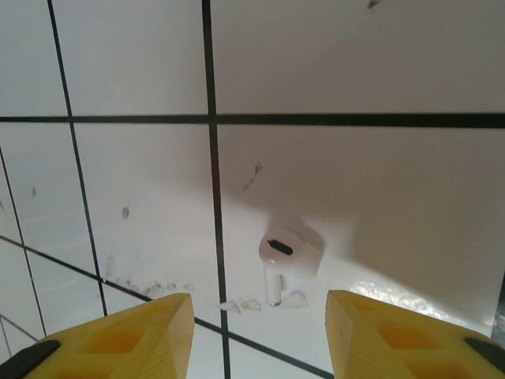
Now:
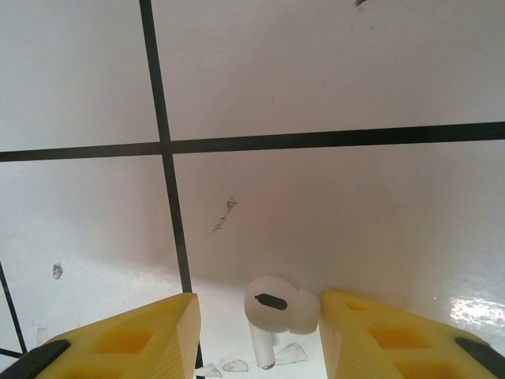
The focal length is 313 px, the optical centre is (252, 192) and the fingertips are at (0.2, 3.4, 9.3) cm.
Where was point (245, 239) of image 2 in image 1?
[267, 198]
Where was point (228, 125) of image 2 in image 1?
[261, 103]
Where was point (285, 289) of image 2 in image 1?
[293, 240]
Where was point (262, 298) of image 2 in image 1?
[273, 244]
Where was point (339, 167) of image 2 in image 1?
[345, 144]
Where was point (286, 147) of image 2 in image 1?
[303, 124]
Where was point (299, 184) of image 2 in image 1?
[312, 156]
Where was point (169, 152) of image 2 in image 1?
[214, 123]
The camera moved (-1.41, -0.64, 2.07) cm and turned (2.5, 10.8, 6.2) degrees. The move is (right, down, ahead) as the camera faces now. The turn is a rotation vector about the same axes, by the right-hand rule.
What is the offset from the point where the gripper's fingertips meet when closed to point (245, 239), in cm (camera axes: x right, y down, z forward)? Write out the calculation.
Same point in image 1: (267, 198)
Lens distortion: small
With the camera's turn undone = (267, 198) rotated by (-2.5, -10.8, -6.2) degrees = (209, 213)
Parallax in x = 209 - 245 = -36 px
Pixels from centre = 209 - 252 = -43 px
Depth = (focal length × move right - pixels from centre × move ahead) / parallax = (313 × (-1.41) - (-43) × 2.07) / (-36) = (-441.33 - (-89.01)) / (-36) = -352.32 / (-36) = 9.8 cm
Right of the camera = (x - centre x) × depth / focal length = (245 - 252) × 9.8 / 313 = -0.2 cm
Down from the camera = (y - centre y) × depth / focal length = (239 - 192) × 9.8 / 313 = 1.5 cm
From the fingertips = (right, down, depth) - fingertips = (-0.2, 1.5, 9.8) - (0.2, 3.4, 9.3) = (-0.4, -1.9, 0.5) cm
Between the fingers? maybe
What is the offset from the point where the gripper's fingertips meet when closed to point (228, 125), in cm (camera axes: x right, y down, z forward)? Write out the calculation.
Same point in image 1: (261, 103)
Lens distortion: small
With the camera's turn undone = (261, 103) rotated by (-2.5, -10.8, -6.2) degrees = (193, 119)
Parallax in x = 193 - 228 = -35 px
Pixels from centre = 193 - 252 = -59 px
Depth = (focal length × move right - pixels from centre × move ahead) / parallax = (313 × (-1.41) - (-59) × 2.07) / (-35) = (-441.33 - (-122.13)) / (-35) = -319.2 / (-35) = 9.1 cm
Right of the camera = (x - centre x) × depth / focal length = (228 - 252) × 9.1 / 313 = -0.7 cm
Down from the camera = (y - centre y) × depth / focal length = (125 - 192) × 9.1 / 313 = -1.9 cm
From the fingertips = (right, down, depth) - fingertips = (-0.7, -1.9, 9.1) - (0.2, 3.4, 9.3) = (-0.9, -5.3, -0.2) cm
Between the fingers? no
